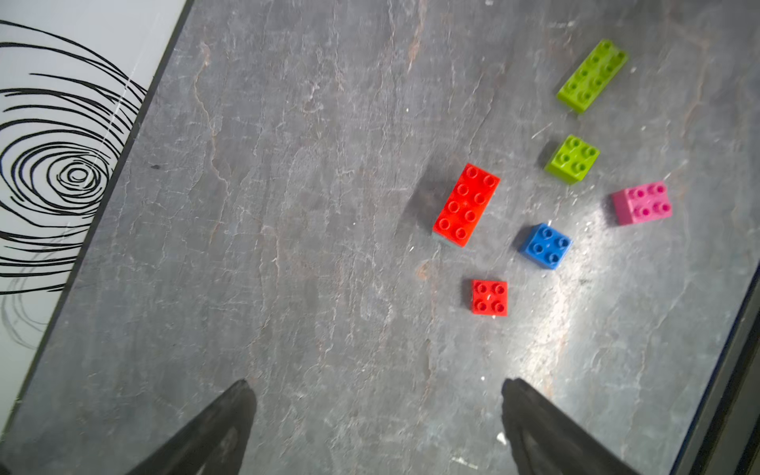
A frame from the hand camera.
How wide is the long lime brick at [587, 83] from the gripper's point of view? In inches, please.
1.2 in
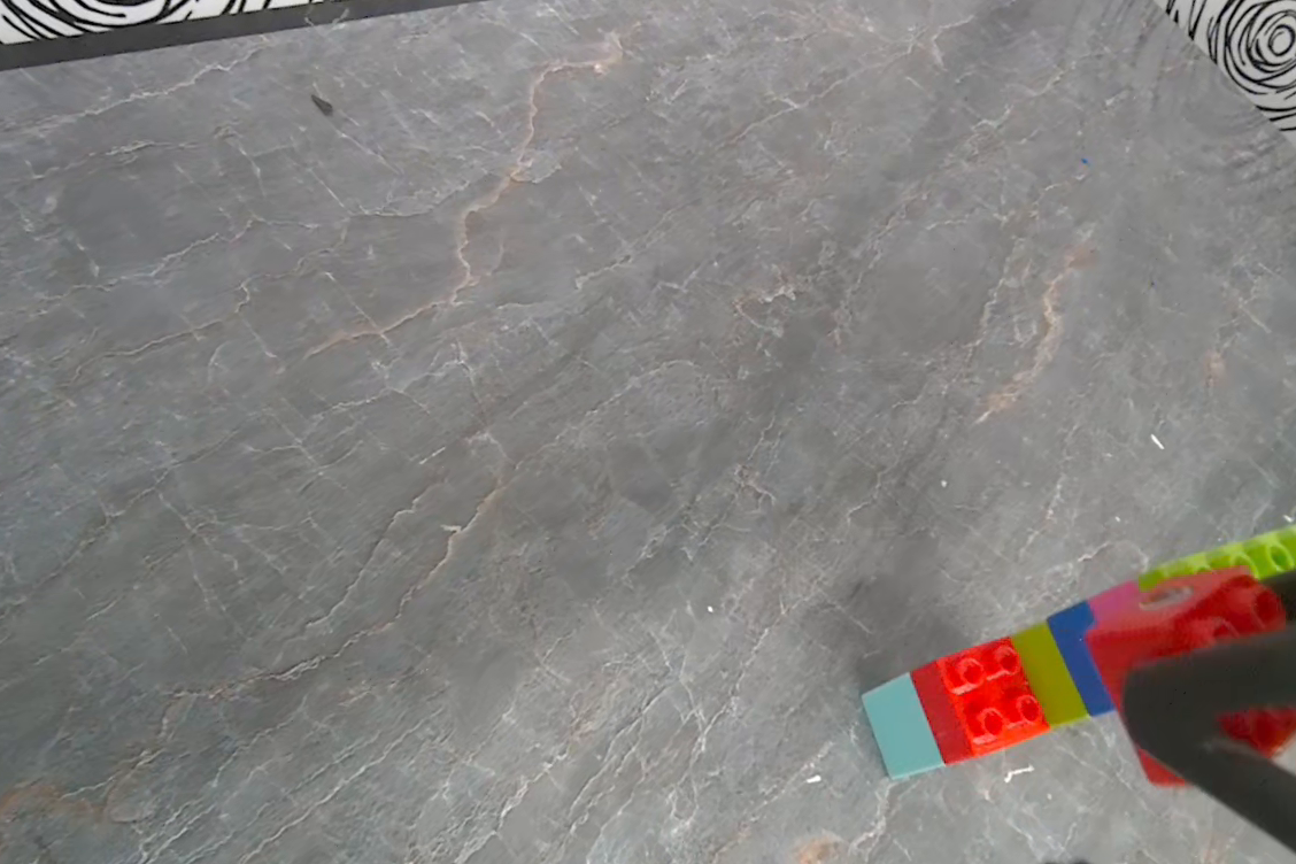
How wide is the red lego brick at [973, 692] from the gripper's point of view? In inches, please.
1.4 in
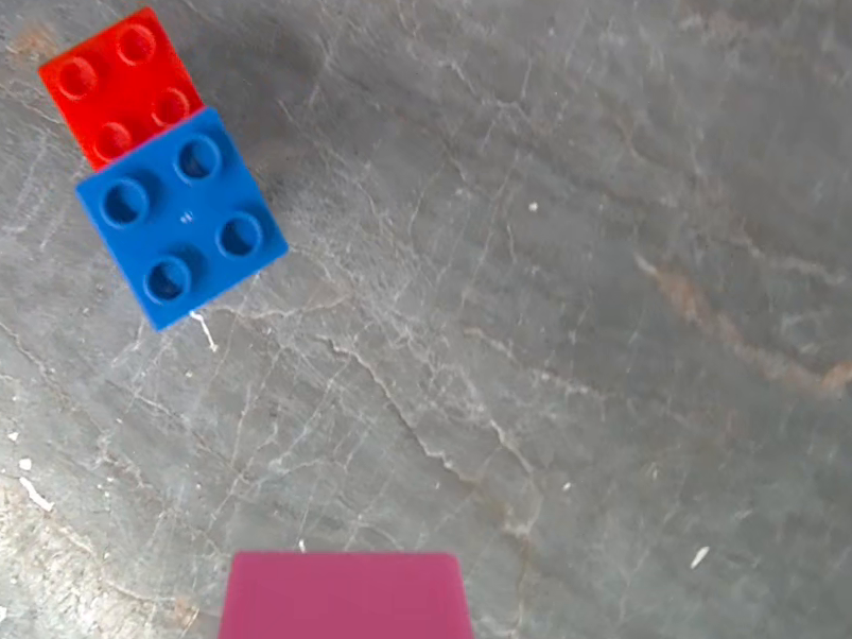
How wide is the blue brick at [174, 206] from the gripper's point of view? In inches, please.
1.2 in
